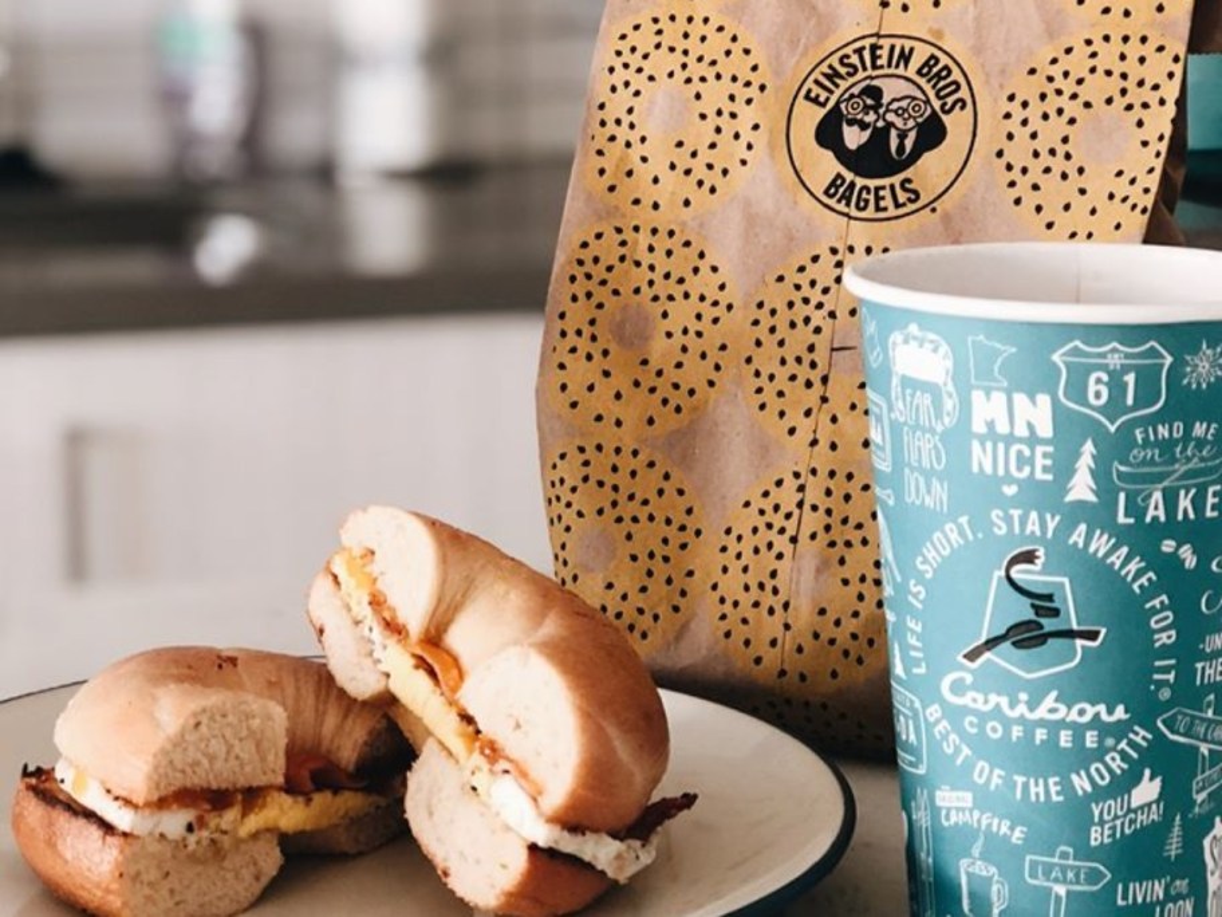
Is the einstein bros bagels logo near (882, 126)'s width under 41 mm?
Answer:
No
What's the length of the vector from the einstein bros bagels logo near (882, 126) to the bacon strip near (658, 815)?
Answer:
211 mm
